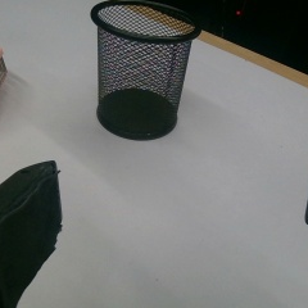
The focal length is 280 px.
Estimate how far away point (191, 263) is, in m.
0.183
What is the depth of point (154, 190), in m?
0.224
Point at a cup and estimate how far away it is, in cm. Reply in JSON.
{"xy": [144, 71], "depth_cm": 21.8}
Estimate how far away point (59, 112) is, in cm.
27.9
